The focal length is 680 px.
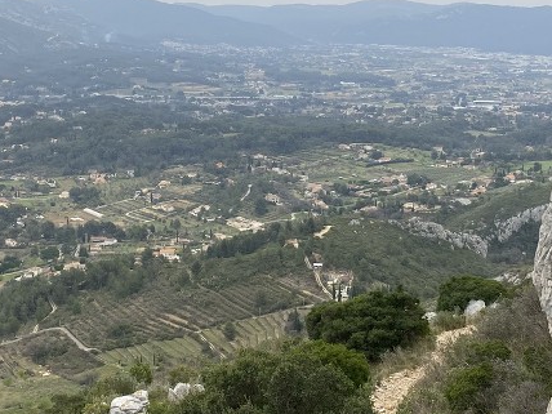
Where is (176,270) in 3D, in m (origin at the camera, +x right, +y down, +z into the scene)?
(-8.87, 5.53, 63.44)

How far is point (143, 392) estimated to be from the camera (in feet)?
55.7

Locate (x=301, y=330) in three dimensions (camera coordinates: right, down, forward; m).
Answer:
(1.48, 6.62, 37.81)

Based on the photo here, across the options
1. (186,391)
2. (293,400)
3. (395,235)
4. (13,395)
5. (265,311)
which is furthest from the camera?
(395,235)

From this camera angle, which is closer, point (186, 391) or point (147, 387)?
point (186, 391)

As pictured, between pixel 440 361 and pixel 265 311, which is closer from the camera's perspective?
pixel 440 361

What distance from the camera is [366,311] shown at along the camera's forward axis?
1836cm

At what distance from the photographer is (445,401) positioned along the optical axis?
11.8 m

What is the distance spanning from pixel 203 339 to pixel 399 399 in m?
33.1

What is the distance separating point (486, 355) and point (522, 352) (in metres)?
0.90

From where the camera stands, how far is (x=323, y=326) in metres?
19.3

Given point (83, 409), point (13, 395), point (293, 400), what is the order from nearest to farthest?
point (293, 400) < point (83, 409) < point (13, 395)

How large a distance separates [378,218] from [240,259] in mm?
22034

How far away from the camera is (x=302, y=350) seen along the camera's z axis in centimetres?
1464

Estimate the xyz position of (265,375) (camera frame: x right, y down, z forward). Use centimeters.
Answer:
(-13, 252, 1063)

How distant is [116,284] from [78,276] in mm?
4774

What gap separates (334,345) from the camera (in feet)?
50.8

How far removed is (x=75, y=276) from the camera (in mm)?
65029

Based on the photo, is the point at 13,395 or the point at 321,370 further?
the point at 13,395

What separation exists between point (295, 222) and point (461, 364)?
63.8 m

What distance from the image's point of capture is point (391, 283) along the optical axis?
51942mm

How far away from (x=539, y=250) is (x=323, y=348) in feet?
19.9

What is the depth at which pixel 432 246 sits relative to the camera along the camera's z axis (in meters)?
61.1
